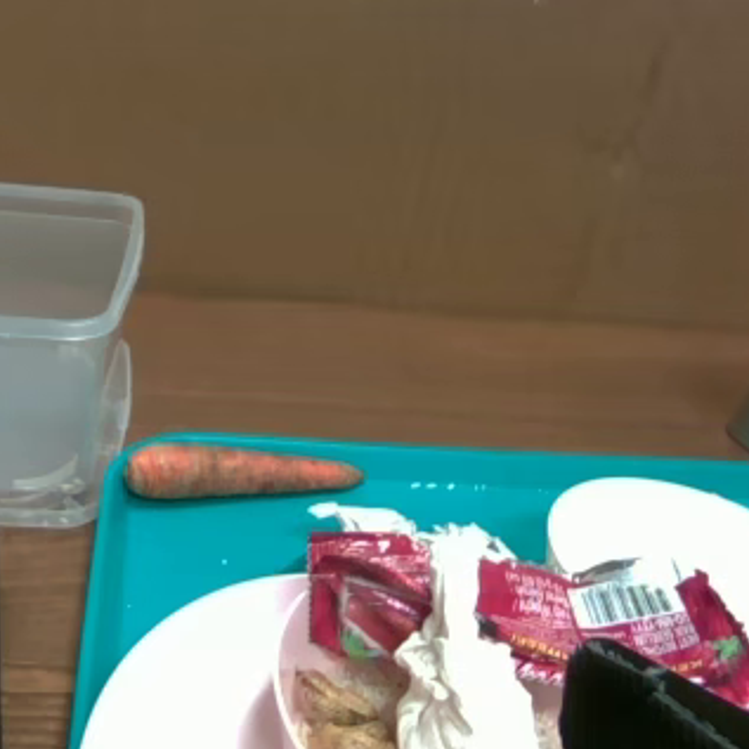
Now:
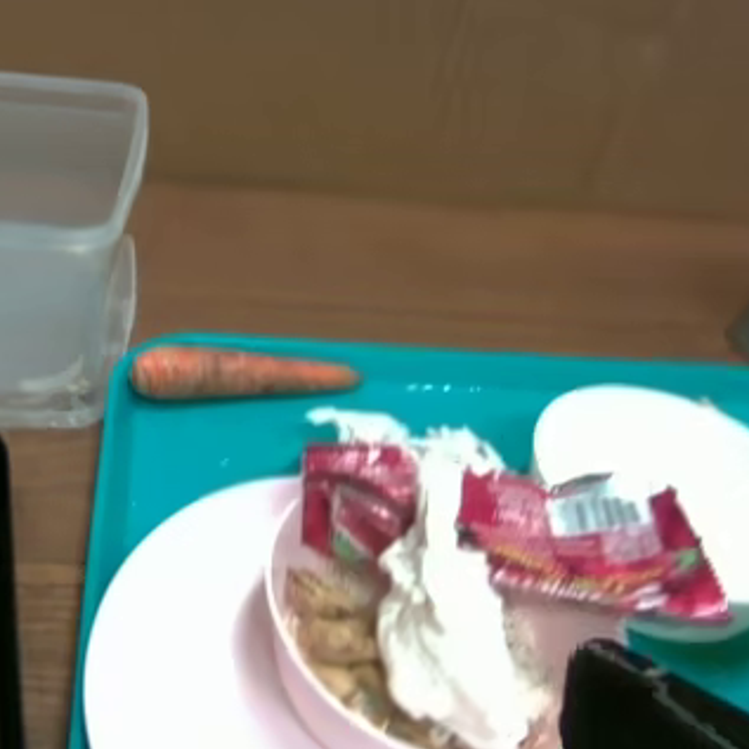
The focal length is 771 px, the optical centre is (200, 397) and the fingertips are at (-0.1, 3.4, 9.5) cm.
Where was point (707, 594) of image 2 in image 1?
out of view
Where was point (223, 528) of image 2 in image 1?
[224, 625]
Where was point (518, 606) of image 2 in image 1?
[549, 707]
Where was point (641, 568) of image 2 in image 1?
[678, 660]
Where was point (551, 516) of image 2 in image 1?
[575, 607]
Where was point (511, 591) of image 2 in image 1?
[540, 688]
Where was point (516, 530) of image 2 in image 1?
[539, 622]
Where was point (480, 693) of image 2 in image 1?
out of view
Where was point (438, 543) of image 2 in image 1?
[459, 632]
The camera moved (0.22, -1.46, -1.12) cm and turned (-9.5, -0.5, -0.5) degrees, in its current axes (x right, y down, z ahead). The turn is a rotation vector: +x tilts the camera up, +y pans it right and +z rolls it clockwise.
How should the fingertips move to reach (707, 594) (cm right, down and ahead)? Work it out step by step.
Same point in image 1: out of view, so can't triangulate
Depth by eye ≈ 23.1 cm
Right of the camera ≈ 15.4 cm
Down from the camera ≈ 6.0 cm
From the fingertips = (right, down, depth) - fingertips = (15.4, 6.0, 23.1) - (-0.1, 3.4, 9.5) = (15.5, 2.6, 13.6) cm
Is that point where the fingertips would close? no
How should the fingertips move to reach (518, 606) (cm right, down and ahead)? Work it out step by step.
Same point in image 1: (549, 707)
Lens distortion: small
With the camera's turn undone = (549, 707) rotated by (9.5, 0.5, 0.5) degrees = (537, 570)
Shift in y = 570 - 606 = -36 px
Pixels from centre = 570 - 397 = 173 px
Depth = (focal length × move down - pixels from centre × move ahead) / shift = (771 × (-1.46) - 173 × (-1.12)) / (-36) = (-1125.66 - (-193.76)) / (-36) = -931.9 / (-36) = 25.9 cm
Right of the camera = (x - centre x) × depth / focal length = (518 - 200) × 25.9 / 771 = 10.7 cm
Down from the camera = (y - centre y) × depth / focal length = (606 - 397) × 25.9 / 771 = 7.0 cm
From the fingertips = (right, down, depth) - fingertips = (10.7, 7.0, 25.9) - (-0.1, 3.4, 9.5) = (10.8, 3.6, 16.4) cm
Is that point where the fingertips would close? no
